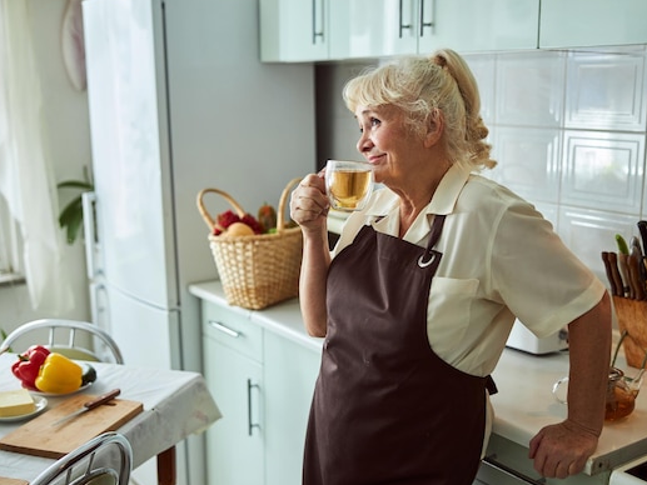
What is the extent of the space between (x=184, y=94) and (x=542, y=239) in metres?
1.57

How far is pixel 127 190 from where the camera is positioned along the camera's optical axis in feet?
9.64

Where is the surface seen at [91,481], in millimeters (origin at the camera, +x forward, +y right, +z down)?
(1560, -432, 448)

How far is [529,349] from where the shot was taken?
6.71 ft

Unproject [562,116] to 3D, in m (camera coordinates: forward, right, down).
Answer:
(2.19, 0.64, -0.33)

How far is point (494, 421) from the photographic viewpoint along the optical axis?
1.66 metres

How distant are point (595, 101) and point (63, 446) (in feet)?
4.90

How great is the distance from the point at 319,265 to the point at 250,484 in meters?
1.22

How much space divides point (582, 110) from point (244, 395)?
1356mm

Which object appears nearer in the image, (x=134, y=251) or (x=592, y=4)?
(x=592, y=4)

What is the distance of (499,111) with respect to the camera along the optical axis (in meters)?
2.40

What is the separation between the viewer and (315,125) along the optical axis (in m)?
3.19

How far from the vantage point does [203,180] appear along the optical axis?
281 cm

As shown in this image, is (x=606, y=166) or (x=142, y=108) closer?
(x=606, y=166)

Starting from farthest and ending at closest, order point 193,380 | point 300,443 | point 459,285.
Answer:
point 300,443, point 193,380, point 459,285

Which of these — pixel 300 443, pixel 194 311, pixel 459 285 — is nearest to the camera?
pixel 459 285

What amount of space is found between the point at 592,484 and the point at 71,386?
1165mm

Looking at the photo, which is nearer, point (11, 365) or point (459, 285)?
point (459, 285)

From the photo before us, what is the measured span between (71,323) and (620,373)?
60.8 inches

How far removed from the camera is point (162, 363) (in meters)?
2.89

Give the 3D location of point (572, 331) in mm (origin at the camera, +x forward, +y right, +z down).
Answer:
(1513, 459, 165)

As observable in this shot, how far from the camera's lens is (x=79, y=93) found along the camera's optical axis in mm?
3517

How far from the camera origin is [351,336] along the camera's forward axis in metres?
1.63
